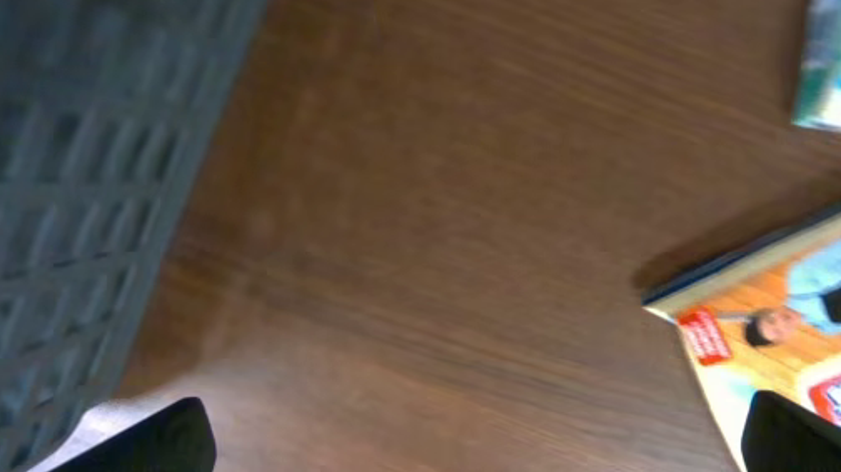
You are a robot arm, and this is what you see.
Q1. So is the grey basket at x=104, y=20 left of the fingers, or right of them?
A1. left

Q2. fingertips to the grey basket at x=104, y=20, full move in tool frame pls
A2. 126 millimeters to the left, 57 millimeters up, 121 millimeters forward.

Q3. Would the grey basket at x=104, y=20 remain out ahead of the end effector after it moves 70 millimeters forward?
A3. Yes.

